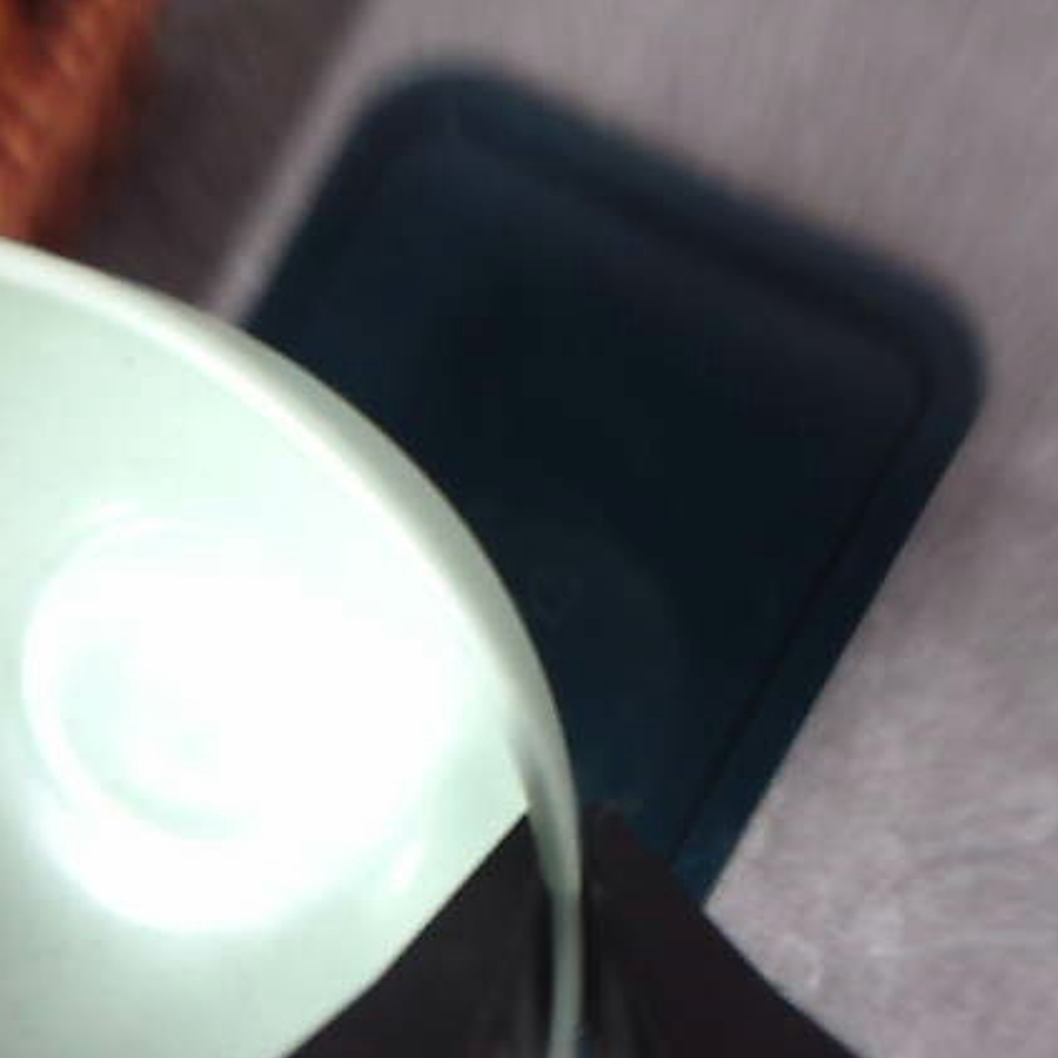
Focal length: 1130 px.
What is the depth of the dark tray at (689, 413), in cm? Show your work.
Real span ≈ 15.4 cm
Opposite edges: (269, 288), (857, 616)
Apparent span = √((857 - 269)² + (616 - 288)²) = 673 px
Depth = focal length · real span / apparent span = 1130 · 15.4 / 673 = 25.9 cm
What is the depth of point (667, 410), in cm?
25.3
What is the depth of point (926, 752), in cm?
24.7
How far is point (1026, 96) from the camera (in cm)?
24.9
